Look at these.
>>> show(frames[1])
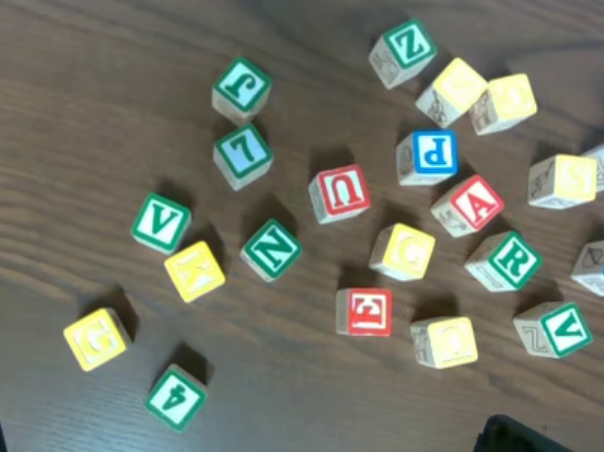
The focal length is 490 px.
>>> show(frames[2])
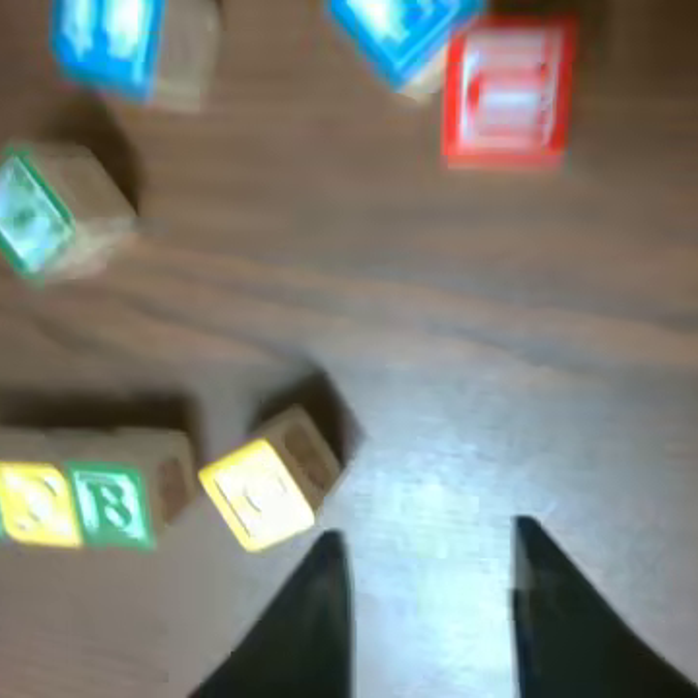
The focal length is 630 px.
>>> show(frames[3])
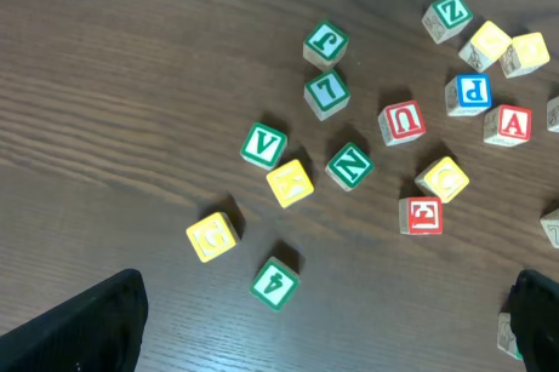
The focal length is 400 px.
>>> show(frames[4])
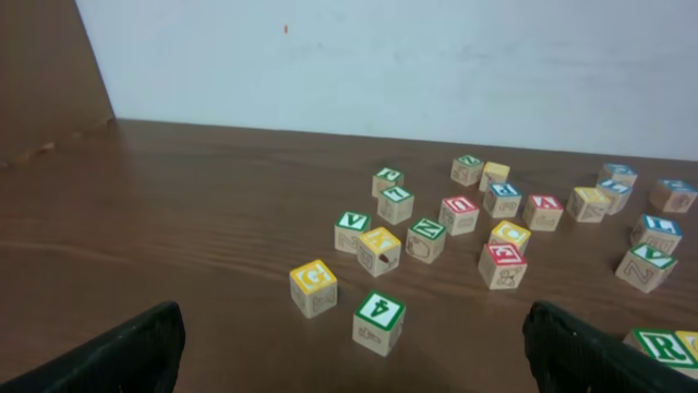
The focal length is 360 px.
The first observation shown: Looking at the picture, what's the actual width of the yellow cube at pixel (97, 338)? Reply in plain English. That'd be about 3.5 cm.
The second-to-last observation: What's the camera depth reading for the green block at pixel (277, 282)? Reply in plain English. That's 30.9 cm.
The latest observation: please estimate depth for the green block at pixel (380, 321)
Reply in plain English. 25.6 cm, roughly.
